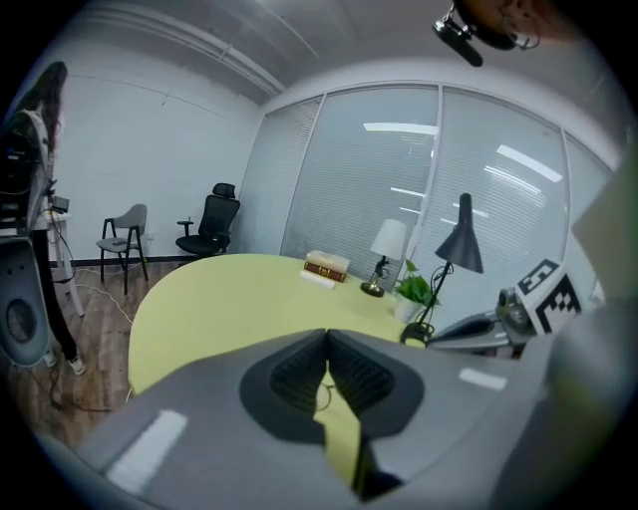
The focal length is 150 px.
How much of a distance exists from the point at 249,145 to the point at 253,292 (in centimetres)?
228.5

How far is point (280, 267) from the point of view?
28.95 inches

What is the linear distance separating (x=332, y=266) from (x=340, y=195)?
25.10 inches

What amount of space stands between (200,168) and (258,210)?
40.35 inches

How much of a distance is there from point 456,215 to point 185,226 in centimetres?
254.9

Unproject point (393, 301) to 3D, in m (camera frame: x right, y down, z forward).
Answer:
(0.360, 0.242, 0.701)

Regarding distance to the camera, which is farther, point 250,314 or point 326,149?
point 326,149

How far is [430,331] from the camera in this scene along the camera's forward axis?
0.433 m

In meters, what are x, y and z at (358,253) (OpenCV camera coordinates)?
(0.260, -0.001, 1.059)

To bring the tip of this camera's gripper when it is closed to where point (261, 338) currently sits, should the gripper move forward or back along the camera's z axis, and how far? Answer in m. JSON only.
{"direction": "forward", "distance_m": 0.178}

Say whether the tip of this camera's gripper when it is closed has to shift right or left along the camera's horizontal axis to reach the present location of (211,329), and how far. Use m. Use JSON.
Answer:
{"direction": "left", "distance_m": 0.243}

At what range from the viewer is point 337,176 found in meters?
1.129

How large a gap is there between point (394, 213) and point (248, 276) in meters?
0.918

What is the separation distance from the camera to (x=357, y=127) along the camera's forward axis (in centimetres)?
101.5

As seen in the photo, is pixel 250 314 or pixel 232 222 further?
pixel 232 222

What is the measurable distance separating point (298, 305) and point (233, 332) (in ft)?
0.707

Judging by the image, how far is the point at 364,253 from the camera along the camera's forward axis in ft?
3.398

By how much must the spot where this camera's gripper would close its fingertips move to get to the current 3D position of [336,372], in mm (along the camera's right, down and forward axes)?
(2, 27, -24)

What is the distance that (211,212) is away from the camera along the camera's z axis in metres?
1.667

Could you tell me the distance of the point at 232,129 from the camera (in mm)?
1536

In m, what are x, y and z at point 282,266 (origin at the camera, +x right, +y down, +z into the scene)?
(-0.204, 0.066, 0.760)

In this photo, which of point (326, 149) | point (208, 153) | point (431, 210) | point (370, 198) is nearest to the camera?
point (431, 210)

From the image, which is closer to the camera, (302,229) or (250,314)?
(250,314)

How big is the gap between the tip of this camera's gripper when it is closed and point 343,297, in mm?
518

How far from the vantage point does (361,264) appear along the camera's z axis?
104.9 centimetres

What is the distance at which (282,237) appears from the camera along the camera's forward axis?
4.758 ft

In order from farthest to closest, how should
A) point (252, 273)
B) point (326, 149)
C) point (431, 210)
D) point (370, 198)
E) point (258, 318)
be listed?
point (326, 149)
point (370, 198)
point (431, 210)
point (252, 273)
point (258, 318)
